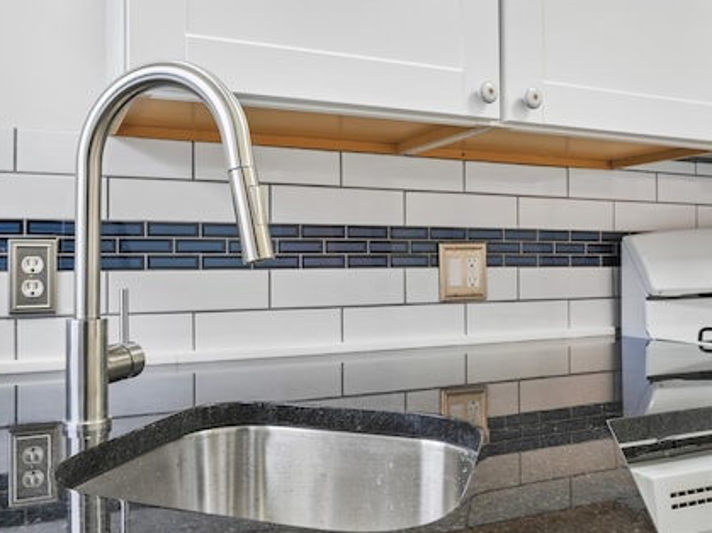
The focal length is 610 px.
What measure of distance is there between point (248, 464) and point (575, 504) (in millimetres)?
460

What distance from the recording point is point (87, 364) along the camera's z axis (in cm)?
66

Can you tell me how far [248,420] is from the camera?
0.83 metres

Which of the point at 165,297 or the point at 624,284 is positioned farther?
the point at 624,284

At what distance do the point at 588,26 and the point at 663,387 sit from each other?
25.7 inches

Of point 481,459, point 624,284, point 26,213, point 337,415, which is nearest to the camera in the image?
point 481,459

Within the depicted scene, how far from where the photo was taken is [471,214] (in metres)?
1.41

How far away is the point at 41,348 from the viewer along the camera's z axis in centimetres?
102

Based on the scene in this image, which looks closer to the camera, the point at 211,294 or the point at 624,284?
the point at 211,294

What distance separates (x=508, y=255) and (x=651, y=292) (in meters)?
0.33

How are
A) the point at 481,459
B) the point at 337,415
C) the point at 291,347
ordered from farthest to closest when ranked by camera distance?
the point at 291,347
the point at 337,415
the point at 481,459

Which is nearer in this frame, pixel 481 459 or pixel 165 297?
pixel 481 459

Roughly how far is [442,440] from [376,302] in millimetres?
541

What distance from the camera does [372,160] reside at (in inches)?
51.1

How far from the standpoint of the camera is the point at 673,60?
48.8 inches

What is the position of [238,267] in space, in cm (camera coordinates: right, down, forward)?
(-23, 0, 117)

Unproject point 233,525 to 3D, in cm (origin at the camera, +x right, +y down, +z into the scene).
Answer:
(-9, 18, 42)

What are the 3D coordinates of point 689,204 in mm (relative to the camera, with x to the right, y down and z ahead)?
(880, -164, 1697)

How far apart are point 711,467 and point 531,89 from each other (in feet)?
2.12

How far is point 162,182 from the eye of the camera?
3.65ft

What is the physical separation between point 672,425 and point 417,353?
0.53m

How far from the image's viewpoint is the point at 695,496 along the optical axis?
2.49 ft

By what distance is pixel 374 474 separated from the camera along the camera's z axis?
0.80 metres
